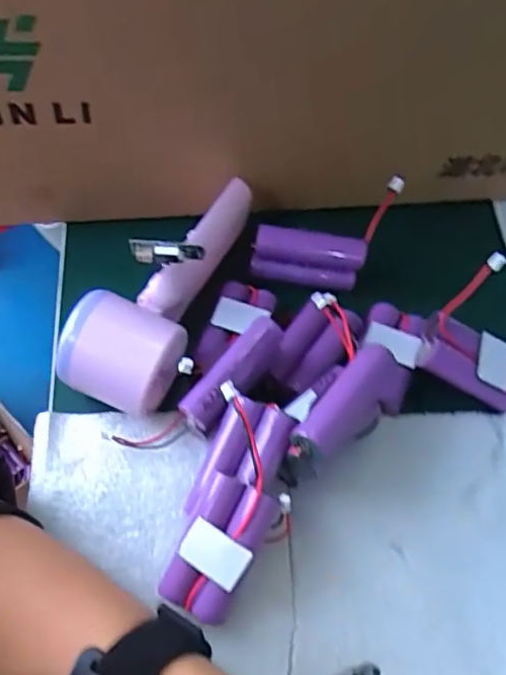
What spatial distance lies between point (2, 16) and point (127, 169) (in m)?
0.110

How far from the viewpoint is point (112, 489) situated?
1.000 ft

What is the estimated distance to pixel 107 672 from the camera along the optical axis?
7.49 inches

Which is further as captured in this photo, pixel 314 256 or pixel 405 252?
pixel 405 252

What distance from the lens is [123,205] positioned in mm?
408

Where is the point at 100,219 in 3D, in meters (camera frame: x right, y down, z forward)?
(-0.105, -0.078, 0.414)

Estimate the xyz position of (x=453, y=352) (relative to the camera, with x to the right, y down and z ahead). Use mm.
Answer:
(108, 11, 350)

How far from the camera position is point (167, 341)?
309 millimetres

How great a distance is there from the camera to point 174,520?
29.7 centimetres

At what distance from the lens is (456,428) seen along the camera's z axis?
350 millimetres

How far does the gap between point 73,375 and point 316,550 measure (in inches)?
6.25

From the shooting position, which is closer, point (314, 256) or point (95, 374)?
point (95, 374)

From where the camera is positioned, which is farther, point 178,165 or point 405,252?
point 405,252

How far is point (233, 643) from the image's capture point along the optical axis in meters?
0.263

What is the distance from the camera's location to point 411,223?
442 millimetres

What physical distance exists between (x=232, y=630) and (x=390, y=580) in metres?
0.085

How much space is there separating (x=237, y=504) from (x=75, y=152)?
229 mm

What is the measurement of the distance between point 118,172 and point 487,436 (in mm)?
269

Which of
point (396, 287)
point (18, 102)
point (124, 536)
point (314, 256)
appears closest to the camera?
point (124, 536)

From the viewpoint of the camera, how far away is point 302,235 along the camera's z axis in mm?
382

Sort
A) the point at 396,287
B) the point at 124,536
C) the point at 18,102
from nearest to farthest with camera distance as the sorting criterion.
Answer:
the point at 124,536, the point at 18,102, the point at 396,287

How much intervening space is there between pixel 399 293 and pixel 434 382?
9.3 cm

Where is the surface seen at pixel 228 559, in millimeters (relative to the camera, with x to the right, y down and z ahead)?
(-12, 101, 260)
